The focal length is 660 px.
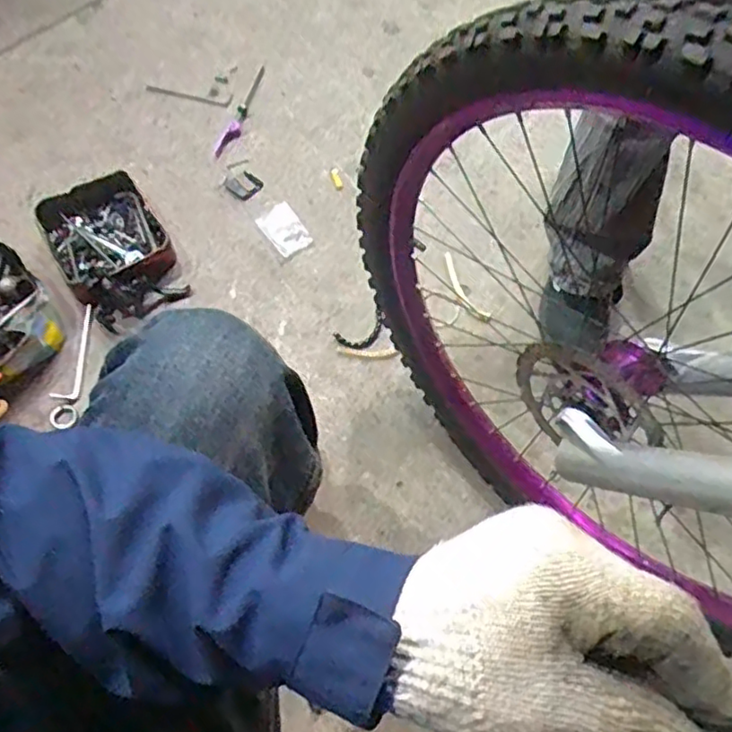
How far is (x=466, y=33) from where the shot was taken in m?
0.448

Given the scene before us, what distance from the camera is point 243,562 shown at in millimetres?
286

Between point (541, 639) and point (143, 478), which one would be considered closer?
point (541, 639)

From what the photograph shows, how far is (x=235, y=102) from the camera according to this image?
0.998 m

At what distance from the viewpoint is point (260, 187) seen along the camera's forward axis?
98.5 cm

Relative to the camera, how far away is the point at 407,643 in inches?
10.13

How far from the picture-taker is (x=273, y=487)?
0.405 m

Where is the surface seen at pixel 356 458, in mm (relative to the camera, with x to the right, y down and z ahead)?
(-13, 127, 899)

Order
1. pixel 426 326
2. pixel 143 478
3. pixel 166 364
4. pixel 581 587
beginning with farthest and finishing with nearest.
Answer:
pixel 426 326 > pixel 166 364 > pixel 143 478 > pixel 581 587

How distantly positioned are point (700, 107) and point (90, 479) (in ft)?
1.205

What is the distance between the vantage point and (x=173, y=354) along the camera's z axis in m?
0.382

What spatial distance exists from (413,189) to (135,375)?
0.341 metres

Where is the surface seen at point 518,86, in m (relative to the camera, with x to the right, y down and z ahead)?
(0.104, -0.192, 0.453)

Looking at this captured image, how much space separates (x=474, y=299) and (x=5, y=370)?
66.4 cm

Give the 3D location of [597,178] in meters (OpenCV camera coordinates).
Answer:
(0.275, -0.223, 0.783)

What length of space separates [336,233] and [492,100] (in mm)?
537

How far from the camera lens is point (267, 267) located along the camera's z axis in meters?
0.966

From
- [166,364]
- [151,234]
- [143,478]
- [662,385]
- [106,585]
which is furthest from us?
[151,234]

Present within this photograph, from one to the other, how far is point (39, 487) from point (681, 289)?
955mm

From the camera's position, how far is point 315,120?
1.026 meters

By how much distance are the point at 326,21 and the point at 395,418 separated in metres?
0.650

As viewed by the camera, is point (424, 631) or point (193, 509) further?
point (193, 509)

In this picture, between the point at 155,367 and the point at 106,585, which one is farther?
the point at 155,367
